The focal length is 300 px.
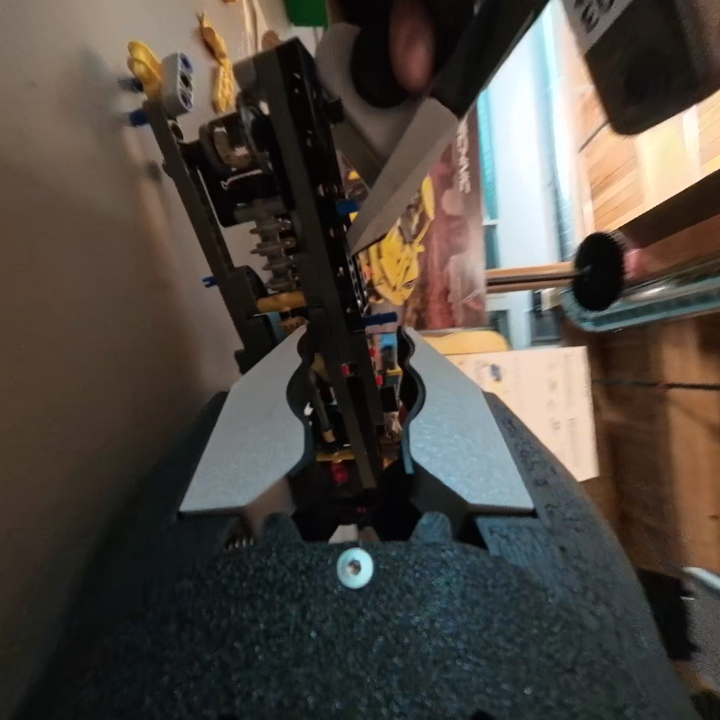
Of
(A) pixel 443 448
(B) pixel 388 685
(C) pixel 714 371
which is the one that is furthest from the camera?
(C) pixel 714 371

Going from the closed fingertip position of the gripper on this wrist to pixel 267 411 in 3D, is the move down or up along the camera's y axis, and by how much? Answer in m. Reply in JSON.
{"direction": "down", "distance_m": 0.030}

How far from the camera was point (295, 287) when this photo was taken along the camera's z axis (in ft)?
0.44

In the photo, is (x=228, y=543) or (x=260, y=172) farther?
(x=260, y=172)

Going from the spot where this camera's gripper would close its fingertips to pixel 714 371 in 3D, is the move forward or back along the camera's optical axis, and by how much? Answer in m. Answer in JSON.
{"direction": "forward", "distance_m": 2.303}

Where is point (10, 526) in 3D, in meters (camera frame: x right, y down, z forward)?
(-0.083, 0.039, 0.072)

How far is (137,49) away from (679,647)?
1.08 m

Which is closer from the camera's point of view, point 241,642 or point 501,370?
point 241,642

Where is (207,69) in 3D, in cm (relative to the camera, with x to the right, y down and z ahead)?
(-9.0, -17.1, 17.9)

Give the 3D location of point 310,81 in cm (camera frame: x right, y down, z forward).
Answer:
(-1.8, -9.8, 10.6)

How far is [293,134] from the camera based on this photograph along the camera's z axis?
106 millimetres

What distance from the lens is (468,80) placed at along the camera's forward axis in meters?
0.10

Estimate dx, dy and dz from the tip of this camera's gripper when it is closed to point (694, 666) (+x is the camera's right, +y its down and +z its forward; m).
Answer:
(0.653, 0.611, 0.436)

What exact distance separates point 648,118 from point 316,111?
0.16 m

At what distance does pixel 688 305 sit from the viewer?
1882 millimetres

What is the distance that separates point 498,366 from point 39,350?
59.6 cm

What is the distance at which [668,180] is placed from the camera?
255.3cm

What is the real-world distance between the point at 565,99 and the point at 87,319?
451.0cm

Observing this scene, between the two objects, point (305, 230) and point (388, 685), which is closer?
point (388, 685)

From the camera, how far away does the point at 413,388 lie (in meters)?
0.10

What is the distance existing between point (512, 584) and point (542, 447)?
3.8 centimetres

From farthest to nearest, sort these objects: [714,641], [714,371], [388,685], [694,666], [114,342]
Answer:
[714,371]
[694,666]
[714,641]
[114,342]
[388,685]

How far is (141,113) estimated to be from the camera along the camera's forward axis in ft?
0.37

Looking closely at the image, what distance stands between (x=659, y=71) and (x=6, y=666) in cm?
29.1

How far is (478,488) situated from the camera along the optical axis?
0.07 m

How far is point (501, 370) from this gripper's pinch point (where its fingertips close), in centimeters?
49.6

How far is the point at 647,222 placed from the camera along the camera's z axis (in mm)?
1909
